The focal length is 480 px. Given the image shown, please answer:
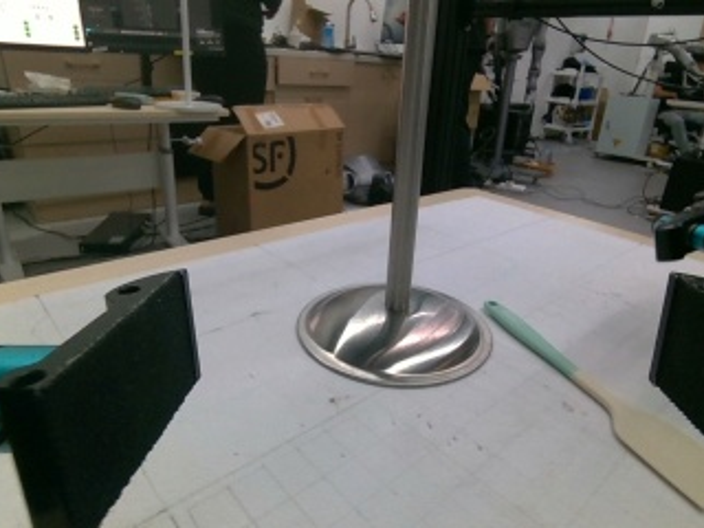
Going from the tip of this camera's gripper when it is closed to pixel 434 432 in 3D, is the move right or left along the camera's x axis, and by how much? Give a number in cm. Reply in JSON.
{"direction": "right", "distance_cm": 3.3}

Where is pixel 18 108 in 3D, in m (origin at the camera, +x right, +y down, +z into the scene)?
(-0.949, -0.443, 1.403)

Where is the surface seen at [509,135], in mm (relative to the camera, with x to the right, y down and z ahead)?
(1264, -1033, 3766)

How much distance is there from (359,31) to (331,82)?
464 millimetres

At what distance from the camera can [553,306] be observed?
440 millimetres

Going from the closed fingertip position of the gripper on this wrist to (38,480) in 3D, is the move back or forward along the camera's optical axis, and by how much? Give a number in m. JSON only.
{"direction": "back", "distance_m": 0.054}

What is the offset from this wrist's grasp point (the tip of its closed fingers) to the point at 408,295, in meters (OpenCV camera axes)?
(0.029, 0.017, 0.259)

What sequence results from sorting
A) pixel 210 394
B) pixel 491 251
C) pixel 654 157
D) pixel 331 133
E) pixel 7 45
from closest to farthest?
pixel 210 394 → pixel 491 251 → pixel 7 45 → pixel 331 133 → pixel 654 157

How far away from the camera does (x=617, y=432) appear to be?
28.2cm

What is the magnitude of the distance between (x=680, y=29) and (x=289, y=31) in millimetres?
3039

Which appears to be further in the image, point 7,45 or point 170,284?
point 7,45

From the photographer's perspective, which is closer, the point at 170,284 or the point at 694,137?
the point at 170,284

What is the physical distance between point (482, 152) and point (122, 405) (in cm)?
389.3

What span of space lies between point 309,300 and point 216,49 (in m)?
1.78

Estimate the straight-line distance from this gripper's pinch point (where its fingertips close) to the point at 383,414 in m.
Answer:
0.20

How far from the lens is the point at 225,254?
1.699 ft

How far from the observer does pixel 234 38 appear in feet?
6.34

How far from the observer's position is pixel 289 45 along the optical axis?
2.80 metres

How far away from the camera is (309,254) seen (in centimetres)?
53.1

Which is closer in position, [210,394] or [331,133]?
[210,394]

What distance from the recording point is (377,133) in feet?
10.74

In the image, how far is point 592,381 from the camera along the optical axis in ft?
1.07

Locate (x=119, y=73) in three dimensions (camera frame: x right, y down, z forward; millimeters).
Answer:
(-972, -800, 2046)

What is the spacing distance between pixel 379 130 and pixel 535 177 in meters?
1.31

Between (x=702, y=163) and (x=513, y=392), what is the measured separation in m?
3.15

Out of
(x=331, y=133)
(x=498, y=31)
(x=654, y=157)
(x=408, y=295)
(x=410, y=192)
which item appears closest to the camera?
(x=410, y=192)

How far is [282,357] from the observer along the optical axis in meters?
0.34
